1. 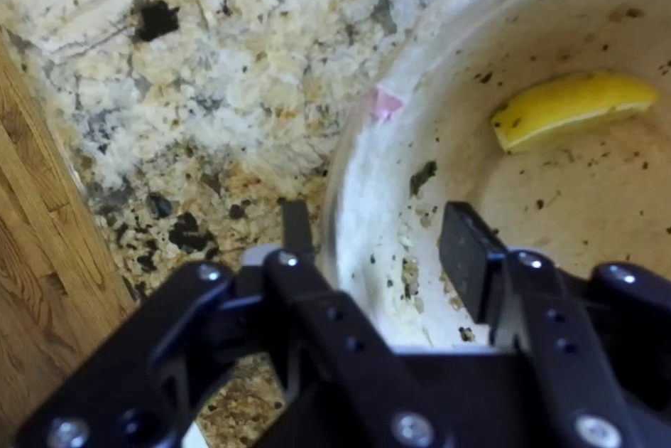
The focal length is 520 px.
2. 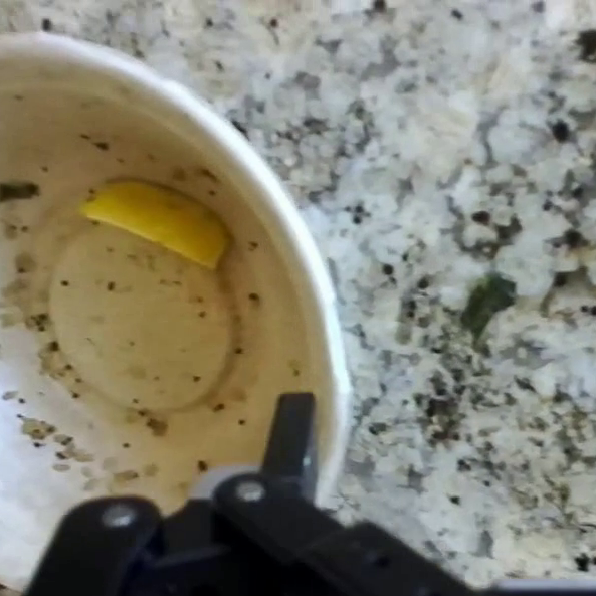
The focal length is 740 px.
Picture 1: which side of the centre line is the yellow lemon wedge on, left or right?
Right
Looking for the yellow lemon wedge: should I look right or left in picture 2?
Left
